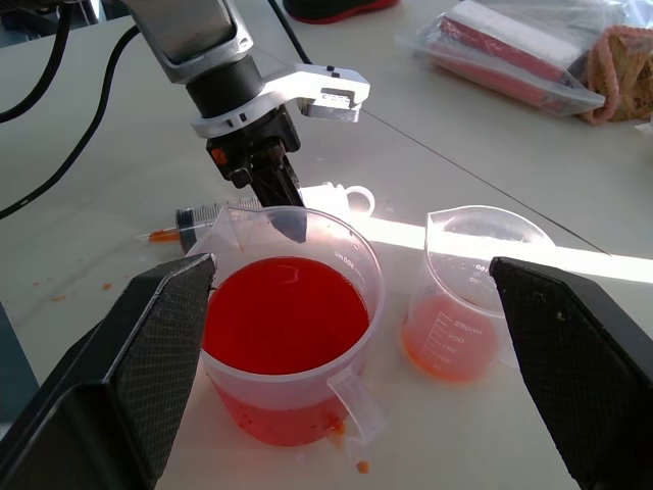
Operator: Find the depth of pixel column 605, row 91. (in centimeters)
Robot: 42.5 centimeters
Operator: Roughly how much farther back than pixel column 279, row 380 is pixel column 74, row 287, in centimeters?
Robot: 14.7 centimeters
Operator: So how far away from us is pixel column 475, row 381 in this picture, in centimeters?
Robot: 24.8 centimeters
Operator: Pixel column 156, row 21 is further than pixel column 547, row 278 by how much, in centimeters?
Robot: 13.2 centimeters
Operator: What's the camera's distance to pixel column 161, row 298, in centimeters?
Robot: 7.0 centimeters
